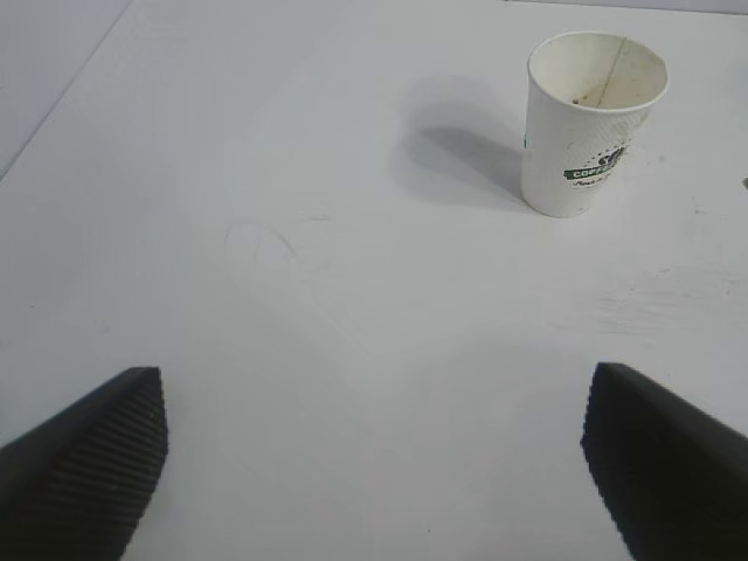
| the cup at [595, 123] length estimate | 0.127 m |
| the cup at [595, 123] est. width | 0.076 m |
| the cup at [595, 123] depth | 0.367 m |
